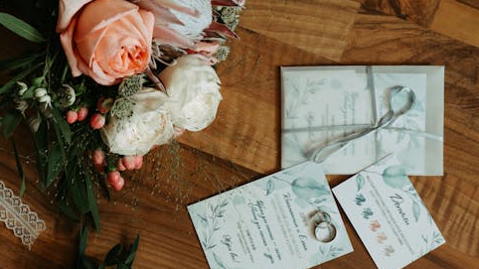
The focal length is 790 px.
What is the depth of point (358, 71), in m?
0.912
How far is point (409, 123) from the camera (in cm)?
91.5
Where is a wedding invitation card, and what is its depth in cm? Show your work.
Location: (270, 229)
Edges: (205, 253), (336, 203)
Span in pixels = sqrt((336 - 205)^2 + (253 - 203)^2) = 140 px
Real span ≈ 16.2 cm
Distance from the camera = focal length * real span / span in pixels = 790 * 16.2 / 140 = 91.4 cm
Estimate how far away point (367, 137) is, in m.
0.913
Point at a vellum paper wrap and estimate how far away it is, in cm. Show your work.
Location: (359, 111)
Edges: (283, 111), (442, 121)
Span in pixels = sqrt((442 - 283)^2 + (121 - 111)^2) = 159 px
Real span ≈ 18.3 cm
Distance from the camera = focal length * real span / span in pixels = 790 * 18.3 / 159 = 90.9 cm
